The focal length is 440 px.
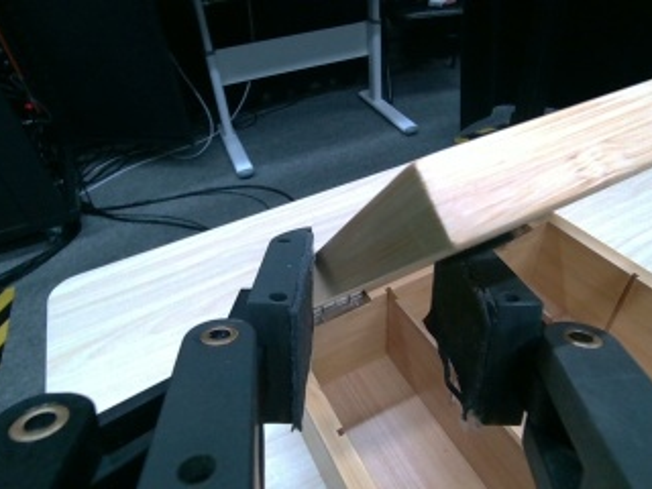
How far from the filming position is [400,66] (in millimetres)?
2625

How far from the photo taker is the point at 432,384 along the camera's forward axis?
27.1cm

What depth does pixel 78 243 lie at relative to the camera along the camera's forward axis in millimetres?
1569

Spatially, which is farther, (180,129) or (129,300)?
(180,129)

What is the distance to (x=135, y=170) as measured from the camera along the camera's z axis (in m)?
1.970

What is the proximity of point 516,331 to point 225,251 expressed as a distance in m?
0.399

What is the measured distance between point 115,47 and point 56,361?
178.0 centimetres

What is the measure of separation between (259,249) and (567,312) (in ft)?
0.917

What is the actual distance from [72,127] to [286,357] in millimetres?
2327

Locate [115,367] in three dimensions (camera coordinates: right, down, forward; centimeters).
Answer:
(-16.5, 9.6, 34.9)

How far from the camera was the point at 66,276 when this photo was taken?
56.53 inches

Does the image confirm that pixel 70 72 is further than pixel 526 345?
Yes

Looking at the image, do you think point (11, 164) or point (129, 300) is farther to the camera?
point (11, 164)

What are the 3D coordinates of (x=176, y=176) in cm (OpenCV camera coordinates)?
(-63.4, -29.0, 189.7)

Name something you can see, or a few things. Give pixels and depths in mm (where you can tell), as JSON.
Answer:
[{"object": "lid", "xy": [569, 153]}, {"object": "open box", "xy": [386, 406], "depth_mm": 295}]

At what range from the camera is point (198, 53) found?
6.485 ft

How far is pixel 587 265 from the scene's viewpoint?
294 millimetres

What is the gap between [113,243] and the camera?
1554 mm
